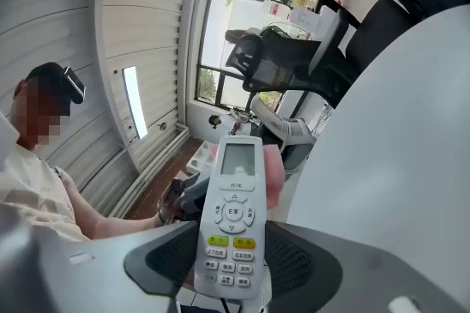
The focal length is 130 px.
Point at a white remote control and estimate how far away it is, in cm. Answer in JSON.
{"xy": [229, 265], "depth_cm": 7.5}
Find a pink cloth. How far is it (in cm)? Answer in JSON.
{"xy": [273, 156], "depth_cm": 14.4}
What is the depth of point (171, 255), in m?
0.058
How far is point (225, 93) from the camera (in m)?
3.117
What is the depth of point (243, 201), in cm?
9.7
